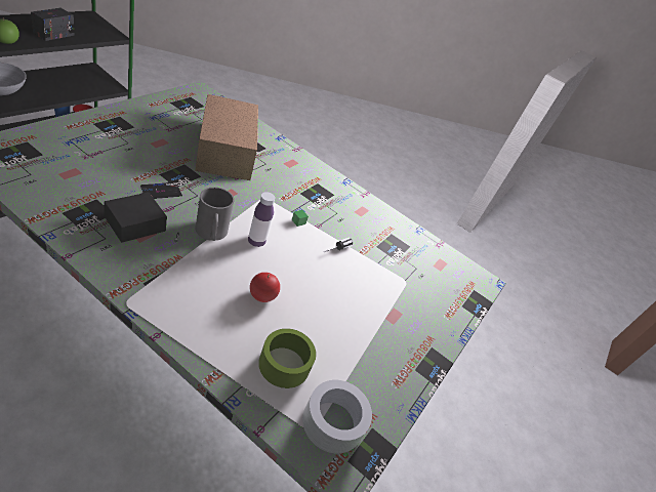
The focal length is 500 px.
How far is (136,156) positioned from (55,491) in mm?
940

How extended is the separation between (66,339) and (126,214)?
890 millimetres

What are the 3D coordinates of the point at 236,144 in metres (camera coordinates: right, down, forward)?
(-0.229, -0.255, 1.245)

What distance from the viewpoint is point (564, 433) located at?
2002mm

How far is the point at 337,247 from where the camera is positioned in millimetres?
1203

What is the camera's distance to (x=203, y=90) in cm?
159.1

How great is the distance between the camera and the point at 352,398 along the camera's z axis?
0.87 meters

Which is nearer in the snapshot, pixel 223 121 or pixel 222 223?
pixel 222 223

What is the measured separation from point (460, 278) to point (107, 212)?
33.35 inches

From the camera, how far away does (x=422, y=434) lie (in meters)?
1.81

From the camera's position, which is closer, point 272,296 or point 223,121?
point 272,296

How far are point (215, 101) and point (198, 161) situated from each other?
211 mm

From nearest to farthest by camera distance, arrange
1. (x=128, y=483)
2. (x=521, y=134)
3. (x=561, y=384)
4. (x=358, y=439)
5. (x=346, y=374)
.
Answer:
(x=358, y=439), (x=346, y=374), (x=128, y=483), (x=561, y=384), (x=521, y=134)

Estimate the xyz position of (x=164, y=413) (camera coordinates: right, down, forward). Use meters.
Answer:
(-0.525, 0.539, 1.600)

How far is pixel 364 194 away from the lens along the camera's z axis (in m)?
1.42

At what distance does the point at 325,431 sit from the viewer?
80.4 cm

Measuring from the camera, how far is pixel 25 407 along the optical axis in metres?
1.50
